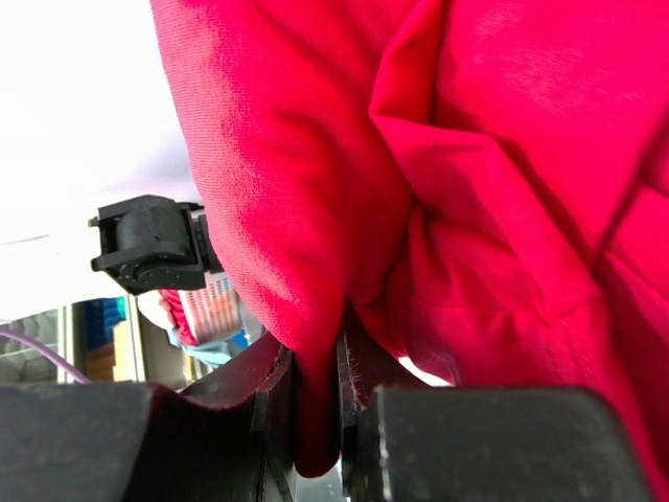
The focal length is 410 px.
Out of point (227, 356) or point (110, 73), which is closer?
point (110, 73)

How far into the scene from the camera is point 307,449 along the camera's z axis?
10.5 cm

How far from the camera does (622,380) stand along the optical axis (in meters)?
0.081

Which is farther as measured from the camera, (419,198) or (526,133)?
(419,198)

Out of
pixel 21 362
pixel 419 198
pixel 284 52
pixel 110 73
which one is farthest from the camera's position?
pixel 21 362

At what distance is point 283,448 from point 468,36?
10.6 centimetres

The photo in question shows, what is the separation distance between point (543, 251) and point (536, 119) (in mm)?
30

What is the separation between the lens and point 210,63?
99 millimetres

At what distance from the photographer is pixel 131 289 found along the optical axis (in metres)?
0.391

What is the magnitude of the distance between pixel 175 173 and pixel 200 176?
2.124 feet

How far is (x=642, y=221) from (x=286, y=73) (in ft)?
0.273

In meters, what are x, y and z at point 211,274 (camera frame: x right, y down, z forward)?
(-0.124, 0.020, 0.411)

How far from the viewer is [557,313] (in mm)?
87

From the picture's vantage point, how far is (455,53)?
10.9cm

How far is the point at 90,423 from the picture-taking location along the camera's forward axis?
0.106ft

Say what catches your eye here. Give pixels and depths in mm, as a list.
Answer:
- shirt (491, 157): 99 mm

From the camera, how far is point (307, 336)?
3.96 inches

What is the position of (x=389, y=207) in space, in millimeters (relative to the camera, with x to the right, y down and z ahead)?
(16, -14, 127)
